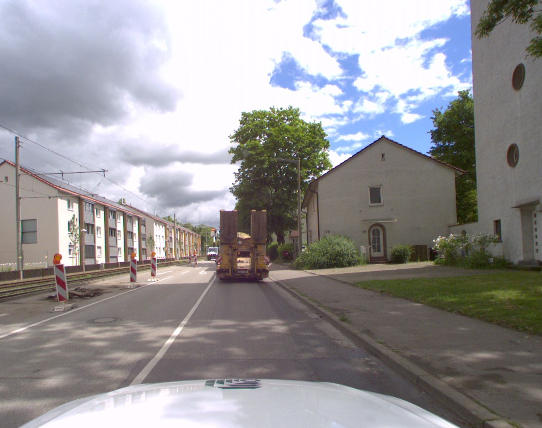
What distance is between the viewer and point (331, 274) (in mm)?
17692

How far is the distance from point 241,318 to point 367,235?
18.3 meters

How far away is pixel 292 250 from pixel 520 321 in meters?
28.9

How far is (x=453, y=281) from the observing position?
1165cm

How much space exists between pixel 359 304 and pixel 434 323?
7.58 feet

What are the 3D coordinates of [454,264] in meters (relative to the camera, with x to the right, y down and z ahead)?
(9.56, 2.75, 19.25)

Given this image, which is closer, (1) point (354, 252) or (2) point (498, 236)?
(2) point (498, 236)

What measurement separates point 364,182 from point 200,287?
15.2 metres

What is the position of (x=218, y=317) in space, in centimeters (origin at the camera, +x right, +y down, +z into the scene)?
(-125, 240, 772)

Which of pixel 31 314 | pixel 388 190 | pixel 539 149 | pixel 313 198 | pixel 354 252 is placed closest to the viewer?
pixel 31 314

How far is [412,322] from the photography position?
6433 mm

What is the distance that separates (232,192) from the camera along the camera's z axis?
40539 millimetres

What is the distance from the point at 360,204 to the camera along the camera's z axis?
25169 mm

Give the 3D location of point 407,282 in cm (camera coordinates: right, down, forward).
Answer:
(465, 238, 1229)

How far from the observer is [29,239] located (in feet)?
74.3

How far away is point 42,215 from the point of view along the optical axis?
109 ft

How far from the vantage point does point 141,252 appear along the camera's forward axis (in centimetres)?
5808

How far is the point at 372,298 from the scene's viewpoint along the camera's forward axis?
9.29 metres

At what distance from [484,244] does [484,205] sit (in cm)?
209

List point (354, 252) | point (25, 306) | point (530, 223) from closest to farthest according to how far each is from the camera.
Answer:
point (25, 306), point (530, 223), point (354, 252)

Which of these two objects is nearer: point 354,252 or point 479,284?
point 479,284

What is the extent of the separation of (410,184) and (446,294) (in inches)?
695

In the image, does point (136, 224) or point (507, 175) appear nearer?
point (507, 175)
